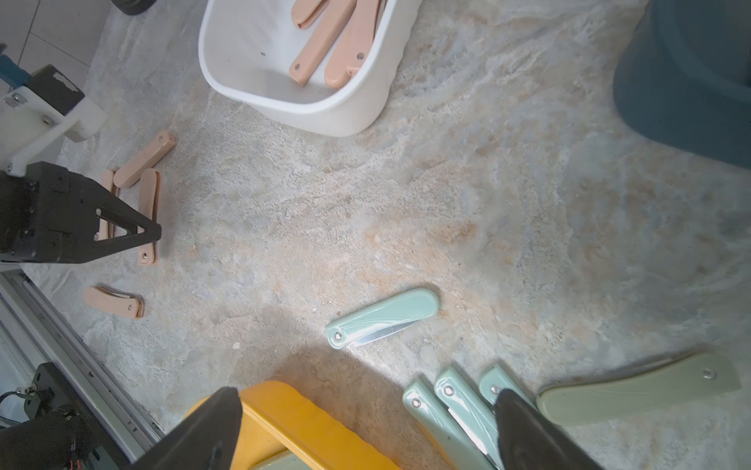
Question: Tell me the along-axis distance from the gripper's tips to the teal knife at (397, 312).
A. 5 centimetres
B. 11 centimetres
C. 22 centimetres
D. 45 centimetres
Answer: B.

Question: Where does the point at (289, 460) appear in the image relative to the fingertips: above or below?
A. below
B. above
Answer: A.

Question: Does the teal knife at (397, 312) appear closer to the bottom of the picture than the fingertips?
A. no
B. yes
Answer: A.

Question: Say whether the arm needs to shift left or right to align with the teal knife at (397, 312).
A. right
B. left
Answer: A.

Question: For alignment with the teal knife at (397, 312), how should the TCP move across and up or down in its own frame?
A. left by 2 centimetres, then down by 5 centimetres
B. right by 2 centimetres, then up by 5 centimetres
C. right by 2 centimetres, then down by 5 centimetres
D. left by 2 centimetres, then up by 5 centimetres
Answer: C.

